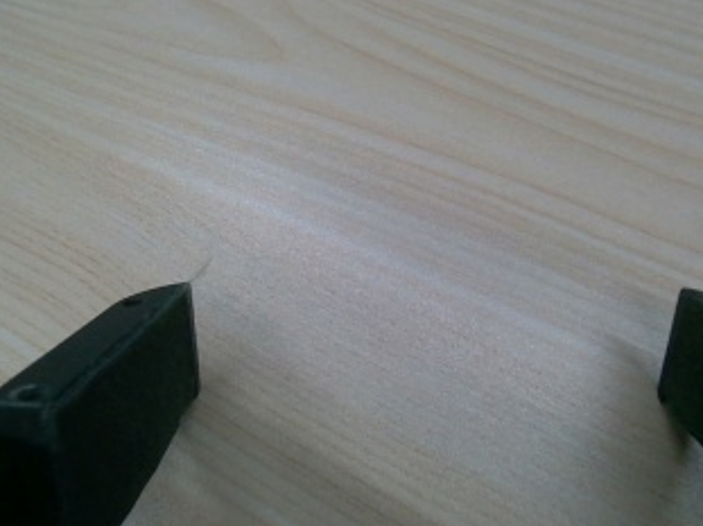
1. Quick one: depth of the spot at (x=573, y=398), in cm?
about 9.3 centimetres
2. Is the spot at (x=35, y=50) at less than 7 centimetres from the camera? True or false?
false
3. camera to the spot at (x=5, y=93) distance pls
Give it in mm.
about 141 millimetres
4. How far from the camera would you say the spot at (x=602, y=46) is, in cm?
about 13.8 centimetres
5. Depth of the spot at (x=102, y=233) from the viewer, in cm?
about 11.7 centimetres
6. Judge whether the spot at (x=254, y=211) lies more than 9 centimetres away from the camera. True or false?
true
